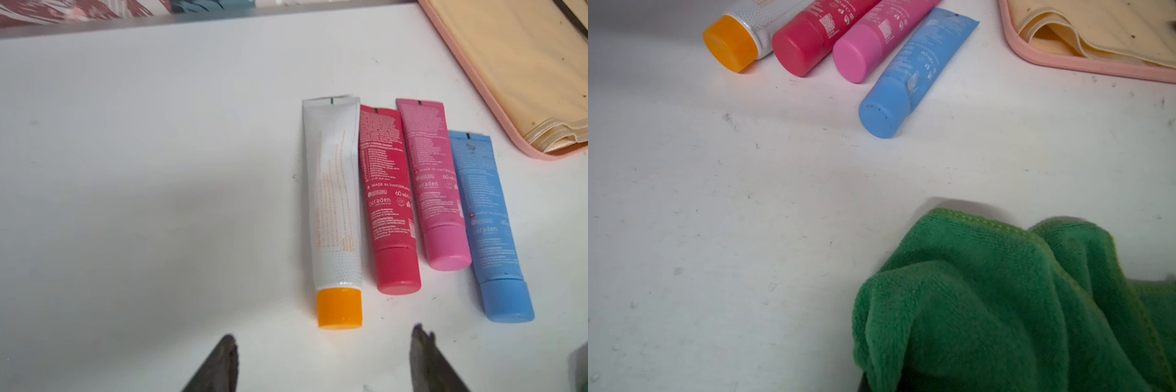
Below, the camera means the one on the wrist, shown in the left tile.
[INFO] true length of the red tube located at [390, 206]: 14.7 cm
[INFO] gripper opening for the red tube located at [390, 206]: 3.5 cm
